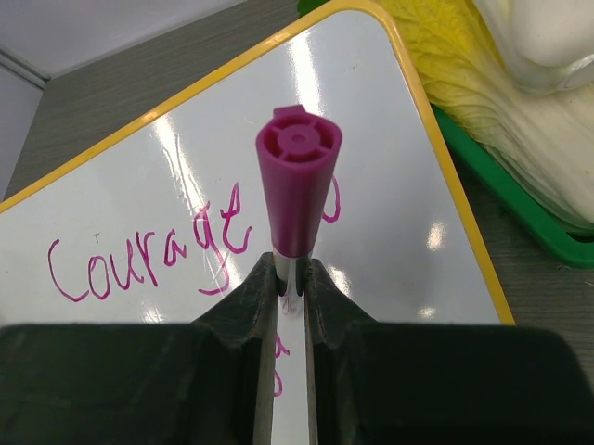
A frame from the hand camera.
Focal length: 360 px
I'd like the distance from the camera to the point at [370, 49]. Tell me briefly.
From the lens, the point at [370, 49] is about 16.4 centimeters away.
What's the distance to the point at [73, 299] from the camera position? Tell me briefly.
Along the camera's viewing axis, the point at [73, 299] is 25.1 centimeters out.
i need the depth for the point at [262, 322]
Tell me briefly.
From where the picture was taken, the point at [262, 322] is about 8.0 centimeters away.
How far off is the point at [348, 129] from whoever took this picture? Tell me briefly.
The estimated depth of the point at [348, 129] from the camera is 17.4 centimeters.
